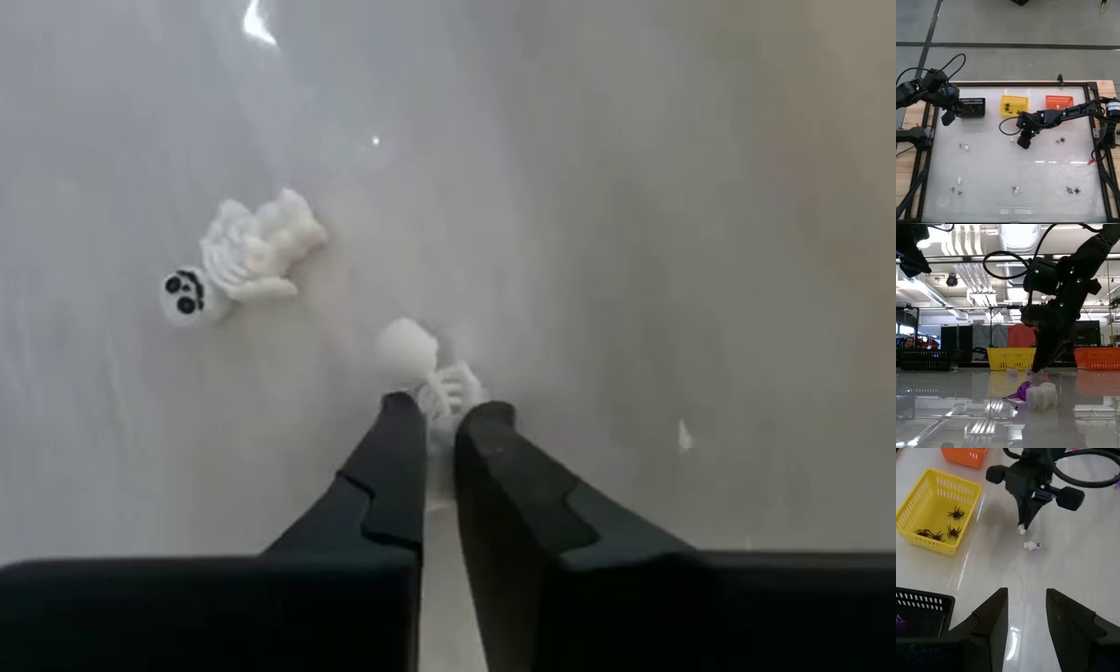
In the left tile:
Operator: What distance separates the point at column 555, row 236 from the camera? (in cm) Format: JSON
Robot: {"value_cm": 11.2}
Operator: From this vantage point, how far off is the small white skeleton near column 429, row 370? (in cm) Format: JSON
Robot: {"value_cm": 11.2}
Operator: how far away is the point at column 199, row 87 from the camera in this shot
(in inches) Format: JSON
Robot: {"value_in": 4.9}
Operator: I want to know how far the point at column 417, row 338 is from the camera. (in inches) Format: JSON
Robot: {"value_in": 4.4}
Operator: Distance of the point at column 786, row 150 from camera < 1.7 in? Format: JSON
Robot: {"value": false}
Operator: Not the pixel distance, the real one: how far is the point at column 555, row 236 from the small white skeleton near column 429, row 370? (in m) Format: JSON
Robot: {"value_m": 0.033}
